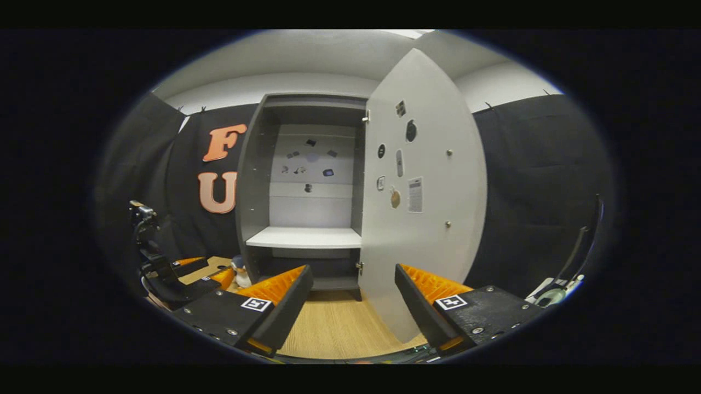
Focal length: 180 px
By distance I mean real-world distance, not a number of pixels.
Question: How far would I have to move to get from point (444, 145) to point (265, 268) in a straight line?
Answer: Approx. 32.8 in

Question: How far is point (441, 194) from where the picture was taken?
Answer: Approx. 7.3 in

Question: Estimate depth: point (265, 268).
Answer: Approx. 26.8 in

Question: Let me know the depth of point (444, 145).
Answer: Approx. 6.9 in

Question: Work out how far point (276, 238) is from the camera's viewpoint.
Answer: Approx. 23.3 in

